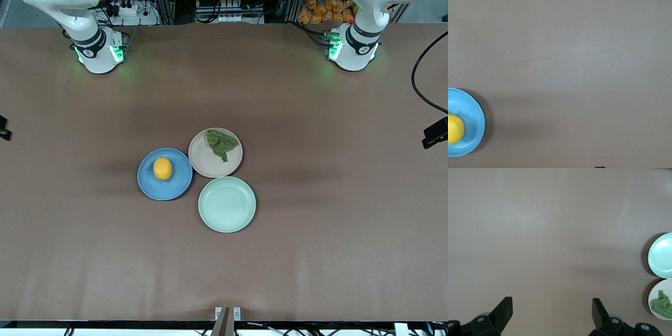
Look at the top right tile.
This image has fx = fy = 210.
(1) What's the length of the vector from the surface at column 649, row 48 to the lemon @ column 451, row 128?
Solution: About 22.6 inches, straight-line.
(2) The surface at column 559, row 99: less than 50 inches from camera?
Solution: Yes
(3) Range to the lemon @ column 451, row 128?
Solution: About 20.8 inches.
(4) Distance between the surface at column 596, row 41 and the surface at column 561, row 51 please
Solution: I get 3.9 inches.
